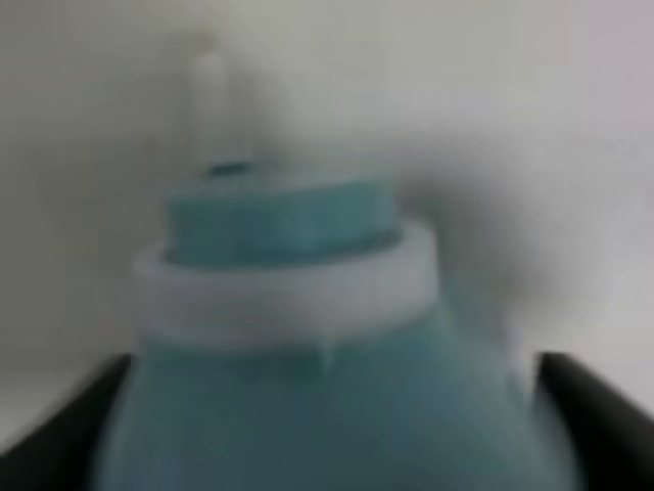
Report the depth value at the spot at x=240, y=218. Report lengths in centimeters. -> 13.4 centimeters
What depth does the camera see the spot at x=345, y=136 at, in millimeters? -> 130 millimeters
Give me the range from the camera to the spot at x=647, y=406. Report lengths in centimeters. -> 14.1 centimeters
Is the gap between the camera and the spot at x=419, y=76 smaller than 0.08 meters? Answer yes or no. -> No
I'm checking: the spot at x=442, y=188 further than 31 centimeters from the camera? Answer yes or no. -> No
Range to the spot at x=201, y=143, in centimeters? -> 13.1 centimeters
